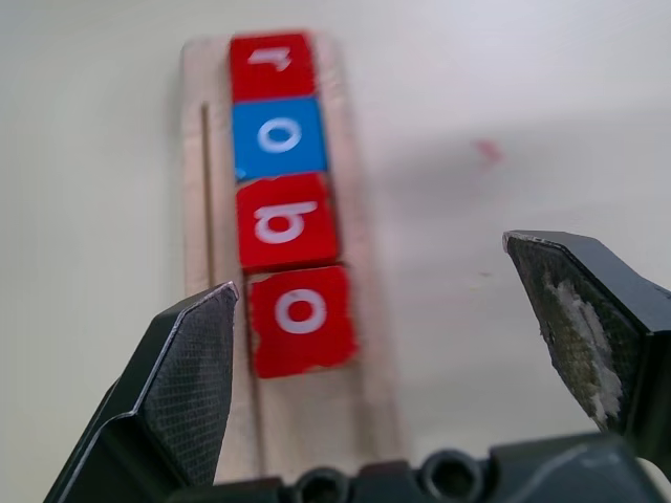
[INFO] camera depth of the surface at (x=244, y=363) (cm): 11.9
[INFO] Euclidean the surface at (x=328, y=319)–the surface at (x=394, y=202) (cm): 4.7
[INFO] estimated 3D distance, the surface at (x=337, y=436) to the surface at (x=244, y=363) (cm): 3.3
[INFO] estimated depth of the surface at (x=507, y=177) (cm): 14.8
[INFO] the surface at (x=337, y=436) camera range (cm): 11.5
[INFO] the surface at (x=328, y=319) range from camera (cm): 12.0
[INFO] the surface at (x=394, y=202) camera depth (cm): 14.1
[INFO] the surface at (x=332, y=148) → the surface at (x=228, y=101) length (cm): 4.0
